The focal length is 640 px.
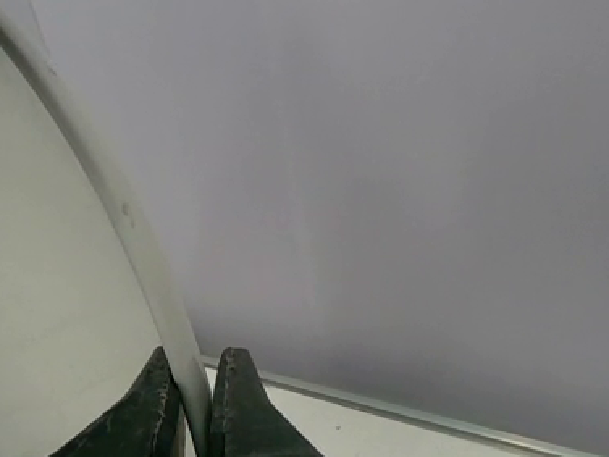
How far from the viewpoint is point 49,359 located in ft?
0.596

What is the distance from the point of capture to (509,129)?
1.491 feet

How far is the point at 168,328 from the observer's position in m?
0.117

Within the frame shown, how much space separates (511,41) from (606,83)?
0.062 meters

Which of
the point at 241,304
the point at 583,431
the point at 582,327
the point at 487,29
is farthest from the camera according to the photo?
the point at 241,304

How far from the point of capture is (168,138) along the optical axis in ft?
1.966

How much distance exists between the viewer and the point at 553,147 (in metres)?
0.448

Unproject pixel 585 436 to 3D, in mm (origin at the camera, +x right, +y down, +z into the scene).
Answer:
(243, 182, 561)

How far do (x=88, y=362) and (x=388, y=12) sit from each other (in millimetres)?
349

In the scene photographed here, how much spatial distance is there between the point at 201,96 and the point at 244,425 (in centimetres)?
49.3

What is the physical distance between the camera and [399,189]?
51.6 centimetres

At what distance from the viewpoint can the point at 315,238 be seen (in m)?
0.583

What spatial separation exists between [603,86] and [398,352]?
29.9cm

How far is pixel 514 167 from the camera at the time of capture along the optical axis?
466 mm

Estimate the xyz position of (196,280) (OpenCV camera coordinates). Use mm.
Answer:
(-120, 58, 694)

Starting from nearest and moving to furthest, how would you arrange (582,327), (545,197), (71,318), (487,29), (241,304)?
(71,318) → (487,29) → (545,197) → (582,327) → (241,304)

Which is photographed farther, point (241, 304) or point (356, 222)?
point (241, 304)

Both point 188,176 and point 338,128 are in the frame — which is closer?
point 338,128

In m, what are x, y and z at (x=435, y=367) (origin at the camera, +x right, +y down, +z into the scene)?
(0.121, 0.131, 0.599)

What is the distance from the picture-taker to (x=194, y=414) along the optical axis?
0.362ft

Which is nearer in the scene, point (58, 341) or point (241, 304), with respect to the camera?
point (58, 341)

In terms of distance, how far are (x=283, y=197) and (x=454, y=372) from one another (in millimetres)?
225

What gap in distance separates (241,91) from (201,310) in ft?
0.939
